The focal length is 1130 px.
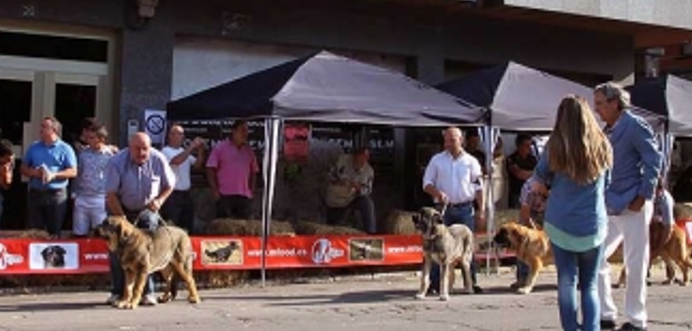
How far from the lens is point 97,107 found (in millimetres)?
17000

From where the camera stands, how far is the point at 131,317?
10675mm

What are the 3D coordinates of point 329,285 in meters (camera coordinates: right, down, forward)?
(-0.19, 1.44, 13.70)

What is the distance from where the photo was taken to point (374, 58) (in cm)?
1926

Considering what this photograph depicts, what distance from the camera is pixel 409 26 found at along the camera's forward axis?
757 inches

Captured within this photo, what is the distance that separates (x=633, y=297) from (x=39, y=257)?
22.1 feet

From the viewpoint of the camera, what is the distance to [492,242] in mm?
14549

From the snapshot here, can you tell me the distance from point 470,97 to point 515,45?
17.1 feet

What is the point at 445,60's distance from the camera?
19.7 m

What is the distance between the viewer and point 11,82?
53.6ft

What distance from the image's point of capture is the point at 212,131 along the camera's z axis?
57.5 feet

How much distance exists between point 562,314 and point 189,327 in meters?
3.63

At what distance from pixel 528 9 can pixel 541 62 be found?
200 cm

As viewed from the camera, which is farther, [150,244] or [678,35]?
[678,35]

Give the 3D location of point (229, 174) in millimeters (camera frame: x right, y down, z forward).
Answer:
(-1517, 115, 15026)

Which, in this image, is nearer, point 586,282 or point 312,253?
point 586,282

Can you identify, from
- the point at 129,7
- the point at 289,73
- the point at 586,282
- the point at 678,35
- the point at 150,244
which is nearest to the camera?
the point at 586,282

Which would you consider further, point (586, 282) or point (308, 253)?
point (308, 253)

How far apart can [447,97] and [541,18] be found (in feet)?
19.2

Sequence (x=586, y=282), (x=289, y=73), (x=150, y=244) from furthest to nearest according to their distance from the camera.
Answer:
(x=289, y=73), (x=150, y=244), (x=586, y=282)

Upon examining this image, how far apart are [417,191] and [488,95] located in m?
4.51

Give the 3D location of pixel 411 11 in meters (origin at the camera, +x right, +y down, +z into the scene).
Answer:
(1.10, -2.59, 19.20)

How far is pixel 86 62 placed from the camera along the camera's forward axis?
55.7ft
